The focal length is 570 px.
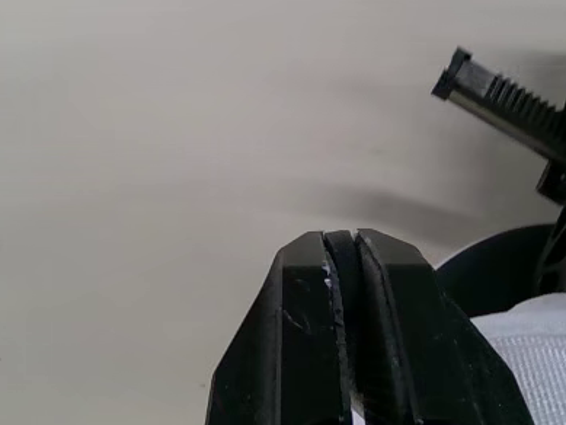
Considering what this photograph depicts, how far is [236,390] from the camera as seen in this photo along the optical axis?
0.211ft

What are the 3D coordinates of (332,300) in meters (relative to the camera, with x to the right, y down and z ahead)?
(0.006, 0.011, 0.073)

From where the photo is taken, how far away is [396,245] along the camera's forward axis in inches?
3.41

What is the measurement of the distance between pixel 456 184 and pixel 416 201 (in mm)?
15

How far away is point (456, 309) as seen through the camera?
0.072 meters

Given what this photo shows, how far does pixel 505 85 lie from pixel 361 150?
0.174ft

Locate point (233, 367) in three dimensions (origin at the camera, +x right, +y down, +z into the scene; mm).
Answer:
(-6, 18, 67)

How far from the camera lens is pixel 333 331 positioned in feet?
0.222

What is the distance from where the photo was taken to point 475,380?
0.208ft

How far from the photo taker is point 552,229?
0.486 feet

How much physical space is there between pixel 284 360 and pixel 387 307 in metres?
0.015

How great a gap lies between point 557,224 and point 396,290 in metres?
0.087

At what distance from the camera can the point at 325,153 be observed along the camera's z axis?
19.2cm

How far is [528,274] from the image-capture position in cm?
13.9

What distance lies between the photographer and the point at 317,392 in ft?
0.200

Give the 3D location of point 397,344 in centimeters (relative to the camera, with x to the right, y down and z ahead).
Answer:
(1.3, 1.5, 6.6)

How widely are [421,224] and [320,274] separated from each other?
4.26 inches
